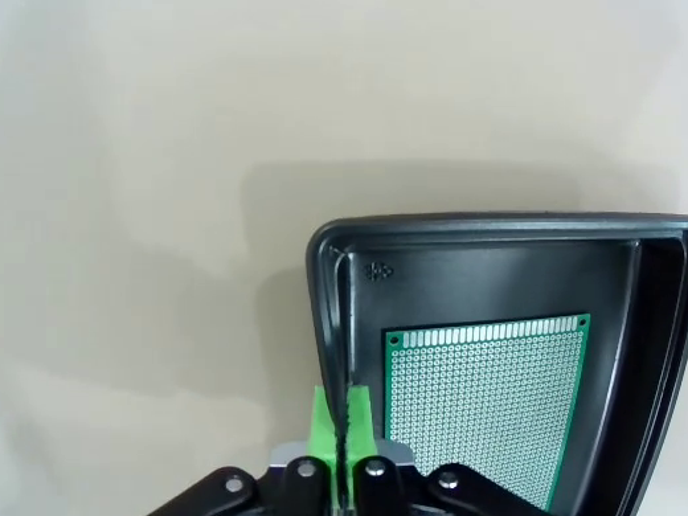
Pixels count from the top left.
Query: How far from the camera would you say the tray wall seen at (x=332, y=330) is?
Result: 0.120 m
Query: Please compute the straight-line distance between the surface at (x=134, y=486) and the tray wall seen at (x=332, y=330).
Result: 0.125 m
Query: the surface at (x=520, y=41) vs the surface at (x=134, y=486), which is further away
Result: The surface at (x=134, y=486)
